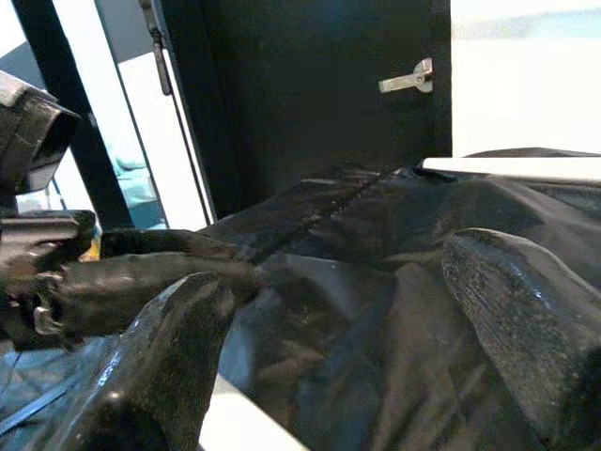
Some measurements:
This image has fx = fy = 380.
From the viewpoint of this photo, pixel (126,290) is 0.131m away.
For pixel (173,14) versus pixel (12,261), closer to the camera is pixel (12,261).
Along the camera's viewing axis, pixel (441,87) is 0.689m out.
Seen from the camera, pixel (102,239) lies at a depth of 0.169m.
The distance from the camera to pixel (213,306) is 0.090m.
